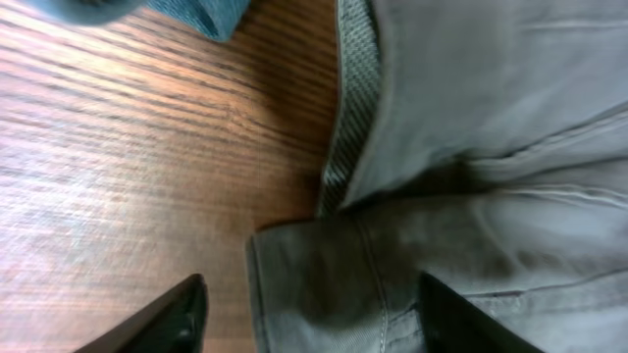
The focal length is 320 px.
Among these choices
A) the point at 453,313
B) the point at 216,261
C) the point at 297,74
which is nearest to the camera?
the point at 453,313

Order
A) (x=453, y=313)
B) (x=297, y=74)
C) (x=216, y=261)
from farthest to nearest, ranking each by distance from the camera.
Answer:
(x=216, y=261) → (x=297, y=74) → (x=453, y=313)

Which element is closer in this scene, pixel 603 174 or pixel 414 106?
pixel 414 106

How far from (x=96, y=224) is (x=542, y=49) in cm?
15.1

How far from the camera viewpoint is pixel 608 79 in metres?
0.112

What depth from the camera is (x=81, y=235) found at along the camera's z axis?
99 mm

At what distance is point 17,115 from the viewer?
80mm

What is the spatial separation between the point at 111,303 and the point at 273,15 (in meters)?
0.112

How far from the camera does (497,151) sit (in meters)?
0.117

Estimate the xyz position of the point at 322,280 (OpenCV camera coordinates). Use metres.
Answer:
(0.002, 0.033, 0.102)

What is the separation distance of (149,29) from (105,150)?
1.41 inches

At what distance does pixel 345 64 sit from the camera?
0.310ft

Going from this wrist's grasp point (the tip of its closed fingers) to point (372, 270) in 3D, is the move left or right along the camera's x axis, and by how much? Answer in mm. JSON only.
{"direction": "right", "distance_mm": 20}

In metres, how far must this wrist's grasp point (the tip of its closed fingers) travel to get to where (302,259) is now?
0.013

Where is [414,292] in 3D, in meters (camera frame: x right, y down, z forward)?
(0.032, 0.037, 0.102)

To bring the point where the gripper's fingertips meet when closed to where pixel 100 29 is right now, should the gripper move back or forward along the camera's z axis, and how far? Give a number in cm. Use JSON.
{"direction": "back", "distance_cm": 1.8}

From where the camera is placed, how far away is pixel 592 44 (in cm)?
10.3

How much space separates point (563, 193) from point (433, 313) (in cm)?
9.0

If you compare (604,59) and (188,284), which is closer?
(188,284)

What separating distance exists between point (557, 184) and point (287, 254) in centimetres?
11.3

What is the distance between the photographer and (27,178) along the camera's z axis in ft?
0.288

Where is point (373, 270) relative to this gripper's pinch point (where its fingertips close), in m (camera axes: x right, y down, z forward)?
(0.020, -0.004, 0.008)

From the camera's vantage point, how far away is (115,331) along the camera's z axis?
61 millimetres

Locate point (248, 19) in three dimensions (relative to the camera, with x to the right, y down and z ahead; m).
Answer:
(-0.017, -0.042, 0.084)

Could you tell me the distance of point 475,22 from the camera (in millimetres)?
90

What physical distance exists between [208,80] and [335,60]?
0.037 meters

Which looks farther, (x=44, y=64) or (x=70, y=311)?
(x=70, y=311)
